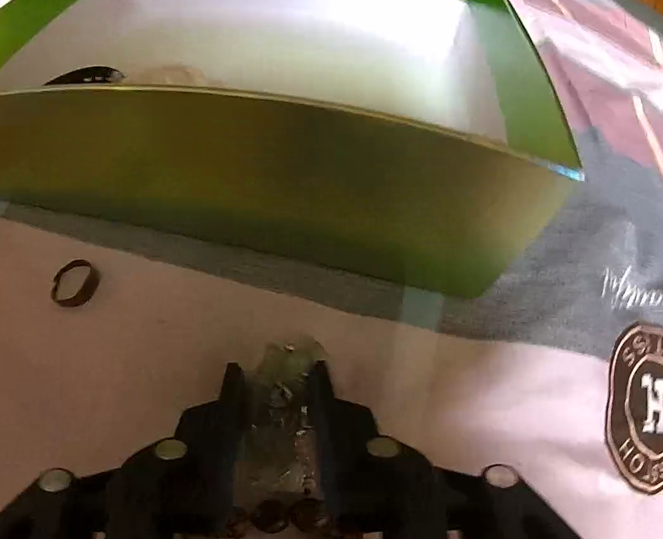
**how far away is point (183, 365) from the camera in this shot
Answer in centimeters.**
about 12.2 centimeters

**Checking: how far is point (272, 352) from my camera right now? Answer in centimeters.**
about 12.4 centimeters

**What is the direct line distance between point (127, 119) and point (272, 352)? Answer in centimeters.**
about 8.4 centimeters

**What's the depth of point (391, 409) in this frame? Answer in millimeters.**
about 123 millimeters

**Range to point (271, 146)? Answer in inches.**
about 3.8 inches

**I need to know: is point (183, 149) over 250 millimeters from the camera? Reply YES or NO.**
NO

